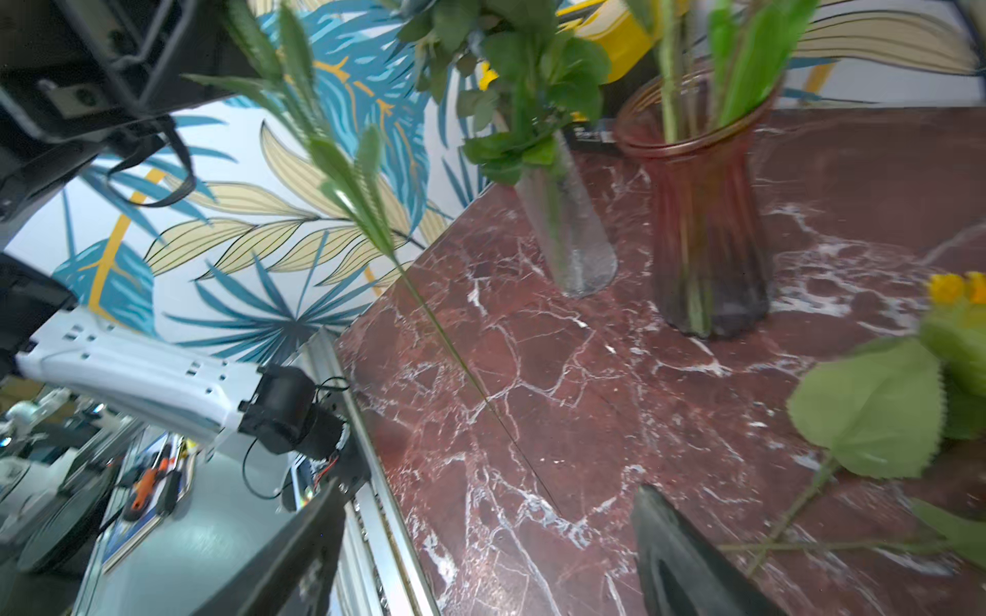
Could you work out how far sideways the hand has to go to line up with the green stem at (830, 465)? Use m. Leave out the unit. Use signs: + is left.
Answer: -0.254
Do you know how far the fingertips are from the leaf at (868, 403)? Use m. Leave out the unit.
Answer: 0.290
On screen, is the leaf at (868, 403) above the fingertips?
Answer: yes
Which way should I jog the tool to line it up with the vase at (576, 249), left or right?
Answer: right
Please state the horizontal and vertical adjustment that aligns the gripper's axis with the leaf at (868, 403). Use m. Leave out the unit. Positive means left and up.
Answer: -0.255, -0.071
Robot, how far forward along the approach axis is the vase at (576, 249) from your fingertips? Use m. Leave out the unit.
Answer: 0.340
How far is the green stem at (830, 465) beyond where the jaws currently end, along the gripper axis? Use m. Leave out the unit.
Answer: 0.118
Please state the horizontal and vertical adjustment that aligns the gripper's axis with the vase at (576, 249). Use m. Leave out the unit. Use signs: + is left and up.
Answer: -0.108, -0.044
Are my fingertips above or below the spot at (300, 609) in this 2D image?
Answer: above
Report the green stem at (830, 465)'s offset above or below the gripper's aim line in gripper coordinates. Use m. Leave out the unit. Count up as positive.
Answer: -0.126
